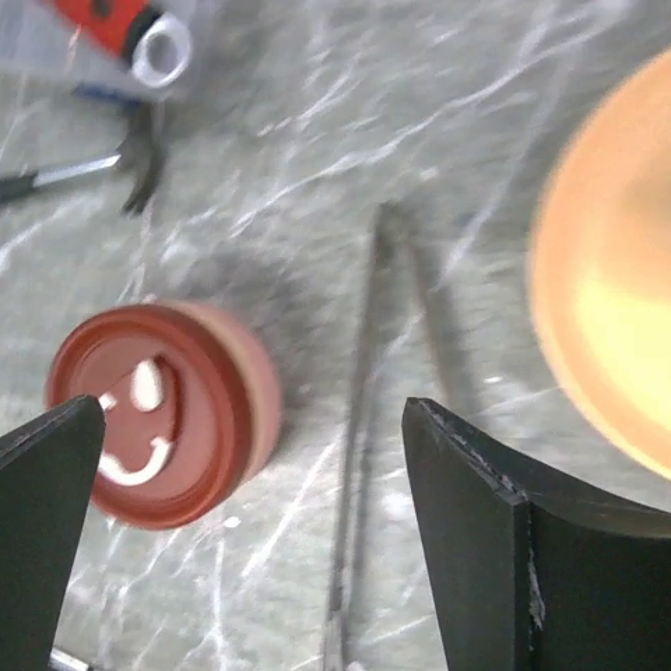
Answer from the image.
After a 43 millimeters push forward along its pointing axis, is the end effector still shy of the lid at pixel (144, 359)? yes
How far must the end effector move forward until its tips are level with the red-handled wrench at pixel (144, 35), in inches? 8.6 inches
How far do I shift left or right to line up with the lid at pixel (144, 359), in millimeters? left: 59 millimeters
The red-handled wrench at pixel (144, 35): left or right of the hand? left
